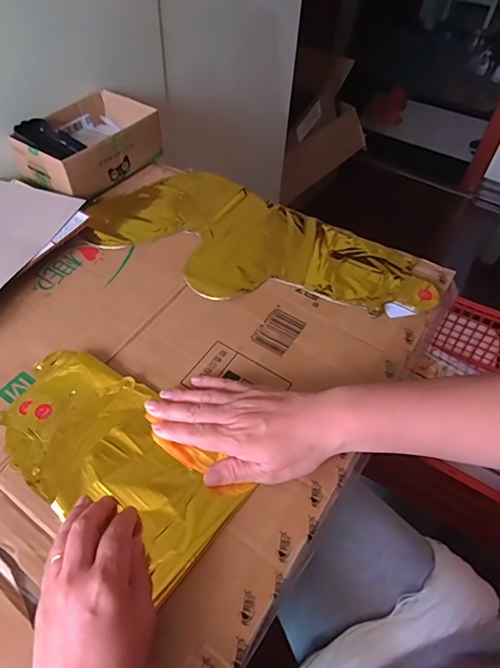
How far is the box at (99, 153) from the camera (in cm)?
66.7
